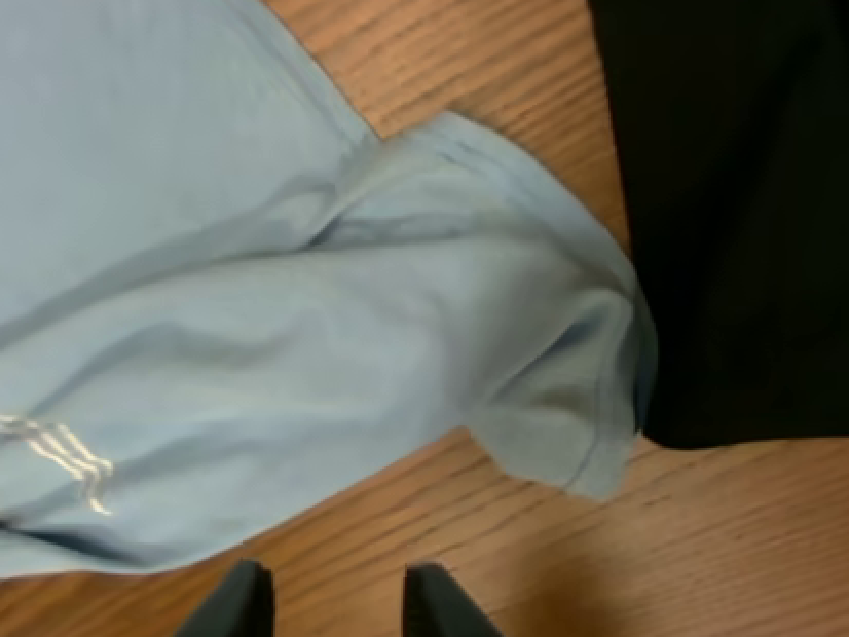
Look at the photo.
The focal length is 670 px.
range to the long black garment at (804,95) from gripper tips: 8.7in
